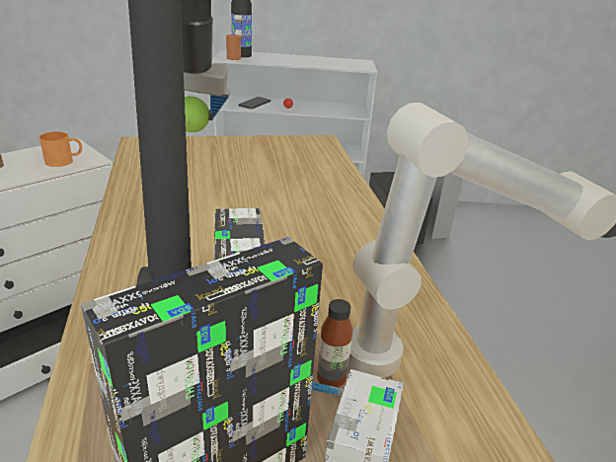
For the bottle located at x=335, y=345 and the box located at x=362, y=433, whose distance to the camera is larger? The bottle
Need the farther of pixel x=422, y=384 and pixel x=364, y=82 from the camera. Pixel x=364, y=82
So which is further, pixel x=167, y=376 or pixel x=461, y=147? Pixel x=461, y=147
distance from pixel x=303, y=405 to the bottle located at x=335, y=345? Approx. 13 cm
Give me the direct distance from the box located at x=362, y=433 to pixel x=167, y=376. Approx. 26 cm
